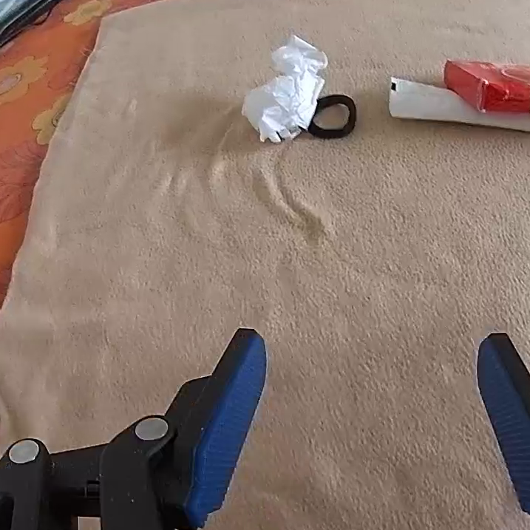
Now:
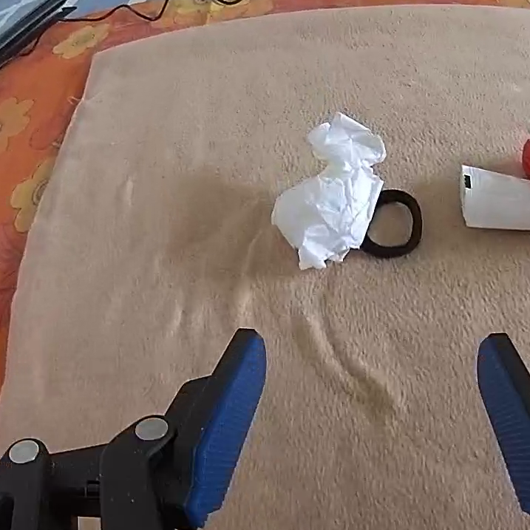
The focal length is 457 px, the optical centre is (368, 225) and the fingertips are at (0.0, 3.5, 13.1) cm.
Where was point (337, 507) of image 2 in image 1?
[276, 301]
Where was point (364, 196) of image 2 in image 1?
[309, 88]
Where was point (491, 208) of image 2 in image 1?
[412, 104]
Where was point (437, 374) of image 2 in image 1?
[362, 212]
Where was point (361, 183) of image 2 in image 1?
[306, 80]
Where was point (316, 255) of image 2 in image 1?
[271, 126]
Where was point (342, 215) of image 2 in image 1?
[291, 100]
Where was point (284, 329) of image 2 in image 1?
[247, 183]
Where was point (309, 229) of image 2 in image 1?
[267, 110]
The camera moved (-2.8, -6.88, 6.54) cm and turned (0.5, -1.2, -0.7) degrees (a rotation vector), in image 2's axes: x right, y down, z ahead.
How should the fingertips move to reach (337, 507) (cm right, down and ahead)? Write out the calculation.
Same point in image 1: (276, 301)
Lens distortion: too large to triangulate
Estimated depth ≈ 15.0 cm
Right of the camera ≈ -1.2 cm
Down from the camera ≈ 10.8 cm
Offset = (right, down, depth) - fingertips = (-1.2, 10.8, 15.0) - (0.0, 3.5, 13.1) = (-1.2, 7.3, 1.9) cm
Between the fingers? no
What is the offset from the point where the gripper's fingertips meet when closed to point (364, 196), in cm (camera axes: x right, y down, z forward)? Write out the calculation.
Same point in image 1: (309, 88)
Lens distortion: small
Corrected for the turn = (309, 88) rotated by (-0.5, 1.2, 0.7) degrees = (320, 92)
Parallax in y = 92 - 196 = -104 px
Pixels from centre = 92 - 225 = -133 px
Depth = (focal length * move down - pixels from centre * move ahead) / parallax = (457 * (-6.88) - (-133) * 6.54) / (-104) = (-3144.16 - (-869.82)) / (-104) = -2274.34 / (-104) = 21.9 cm
Right of the camera = (x - centre x) * depth / focal length = (364 - 368) * 21.9 / 457 = -0.2 cm
Down from the camera = (y - centre y) * depth / focal length = (196 - 225) * 21.9 / 457 = -1.4 cm
Offset = (right, down, depth) - fingertips = (-0.2, -1.4, 21.9) - (0.0, 3.5, 13.1) = (-0.2, -4.9, 8.8) cm
Between the fingers? no
